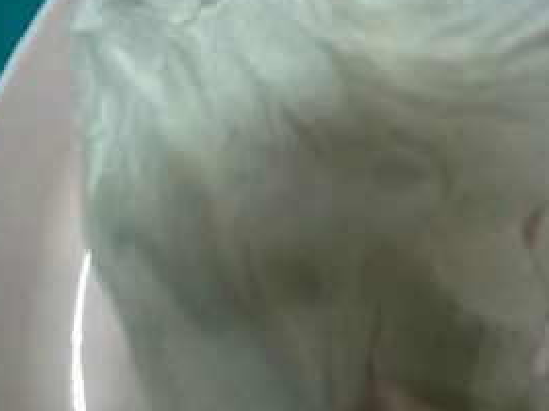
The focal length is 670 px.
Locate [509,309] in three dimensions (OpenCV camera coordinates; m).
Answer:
(0.035, 0.016, 0.097)

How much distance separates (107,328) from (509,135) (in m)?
0.07

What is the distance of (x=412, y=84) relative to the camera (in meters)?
0.10

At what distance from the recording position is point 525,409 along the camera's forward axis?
9.6cm

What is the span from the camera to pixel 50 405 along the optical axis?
102mm

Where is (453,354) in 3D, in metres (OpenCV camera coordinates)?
(0.027, 0.022, 0.097)

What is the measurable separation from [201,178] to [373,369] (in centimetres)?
3.9

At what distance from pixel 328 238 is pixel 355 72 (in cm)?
2.6

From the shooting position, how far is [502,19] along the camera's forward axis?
0.328ft

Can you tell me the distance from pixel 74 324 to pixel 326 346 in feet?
0.13

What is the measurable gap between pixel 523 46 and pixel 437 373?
0.165ft

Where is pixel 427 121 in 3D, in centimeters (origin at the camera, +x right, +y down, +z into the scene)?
(2.3, -1.3, 10.1)

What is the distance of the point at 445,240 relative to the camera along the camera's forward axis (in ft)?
0.33

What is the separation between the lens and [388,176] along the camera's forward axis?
0.332ft

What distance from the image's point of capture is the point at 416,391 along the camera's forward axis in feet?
0.32

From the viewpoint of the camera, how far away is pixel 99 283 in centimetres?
10.7

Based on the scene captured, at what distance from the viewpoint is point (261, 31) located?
105mm
